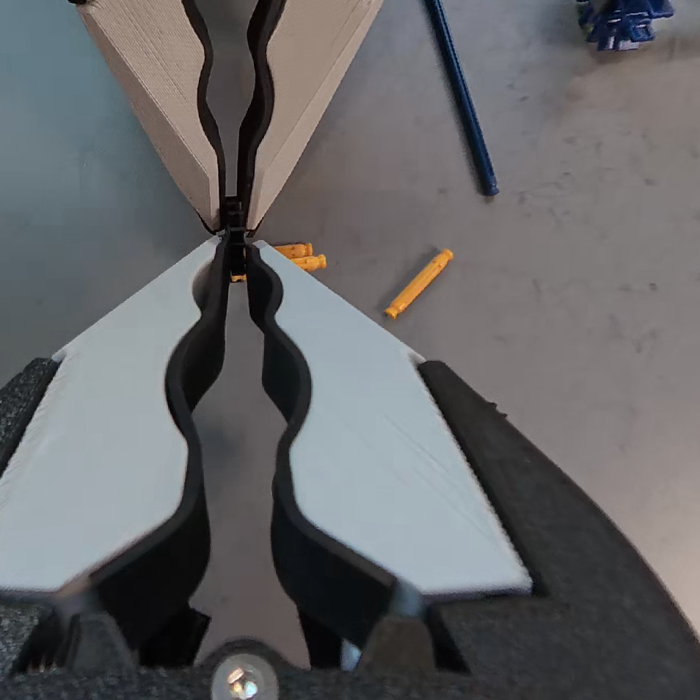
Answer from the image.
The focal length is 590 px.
**please estimate depth for the spot at 402,673
I need it in centimetres. Answer in JSON.**
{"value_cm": 6}

**the depth at the spot at 129,437, in centimetres? Answer in JSON.**
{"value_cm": 8}

**Report the depth value at the spot at 372,676. I need it in centimetres. Answer in JSON.**
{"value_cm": 6}

**need distance the spot at 372,676 to the spot at 129,437
I need it in centimetres. Answer in JSON.**
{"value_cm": 4}

**Give me the direct distance from the spot at 402,673 to the spot at 450,633. I need it in centimetres. Answer in JSON.**
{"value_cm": 1}

**Compute the norm of the vector from the spot at 367,610 to the spot at 204,404. I need it in centimetres. Answer in JSON.**
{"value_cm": 10}

**How far back from the lens is the spot at 367,610, in centimetres? Answer in JSON.**
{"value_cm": 7}

**depth of the spot at 450,633
I need it in centimetres. Answer in JSON.**
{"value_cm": 6}

